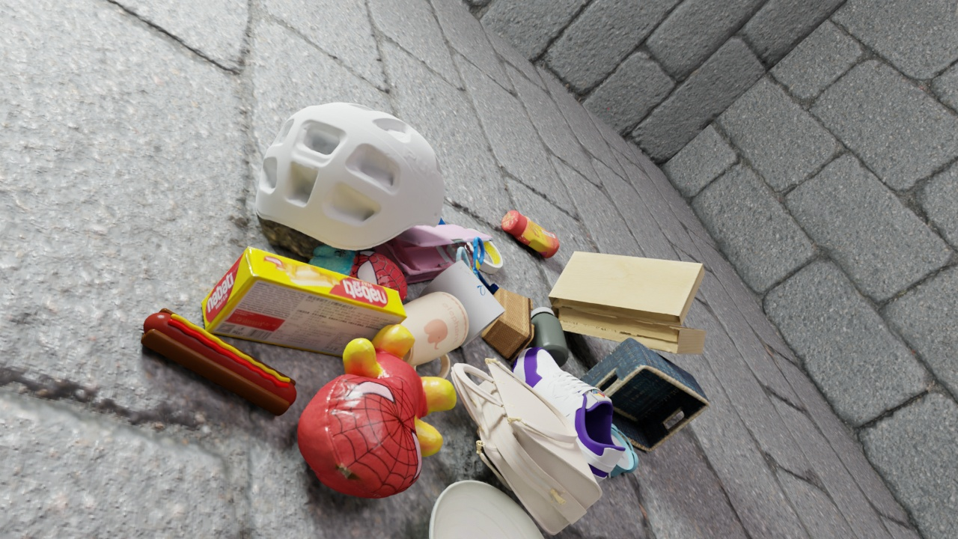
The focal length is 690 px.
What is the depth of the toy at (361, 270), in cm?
88.7
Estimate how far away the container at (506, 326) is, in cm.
108.9
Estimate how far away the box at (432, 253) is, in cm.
107.8
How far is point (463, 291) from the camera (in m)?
0.97
